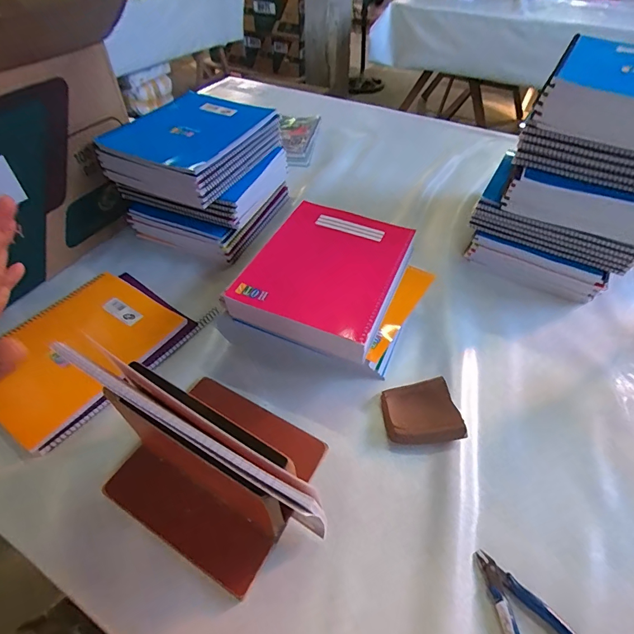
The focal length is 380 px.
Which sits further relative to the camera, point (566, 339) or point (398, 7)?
point (398, 7)

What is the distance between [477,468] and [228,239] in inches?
21.26

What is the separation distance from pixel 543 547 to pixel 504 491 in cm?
6.2

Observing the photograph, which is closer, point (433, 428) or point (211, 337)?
point (433, 428)

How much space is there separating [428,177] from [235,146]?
0.541 meters

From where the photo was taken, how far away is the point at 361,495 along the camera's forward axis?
439mm

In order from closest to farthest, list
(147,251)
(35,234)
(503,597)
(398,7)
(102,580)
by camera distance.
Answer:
(503,597) < (102,580) < (35,234) < (147,251) < (398,7)

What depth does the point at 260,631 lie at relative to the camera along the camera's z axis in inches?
14.24

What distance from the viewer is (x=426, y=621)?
0.365m

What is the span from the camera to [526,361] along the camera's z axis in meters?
0.572

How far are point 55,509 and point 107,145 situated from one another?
58.5cm

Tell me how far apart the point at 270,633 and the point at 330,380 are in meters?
0.290

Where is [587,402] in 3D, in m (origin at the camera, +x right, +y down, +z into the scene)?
(0.374, 0.119, 0.521)

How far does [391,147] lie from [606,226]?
1.970 feet

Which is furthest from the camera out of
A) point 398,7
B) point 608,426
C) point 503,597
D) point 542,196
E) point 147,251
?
point 398,7

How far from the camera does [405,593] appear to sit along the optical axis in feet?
1.241

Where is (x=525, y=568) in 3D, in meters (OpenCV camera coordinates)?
(0.217, 0.262, 0.393)

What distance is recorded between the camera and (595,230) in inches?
23.06

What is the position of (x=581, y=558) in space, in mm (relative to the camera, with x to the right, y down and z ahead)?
(282, 257, 402)

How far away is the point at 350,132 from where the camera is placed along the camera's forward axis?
1.058 meters

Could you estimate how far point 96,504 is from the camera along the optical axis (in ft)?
1.500

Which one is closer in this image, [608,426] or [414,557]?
[414,557]

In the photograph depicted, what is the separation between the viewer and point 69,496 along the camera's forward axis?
0.461 metres
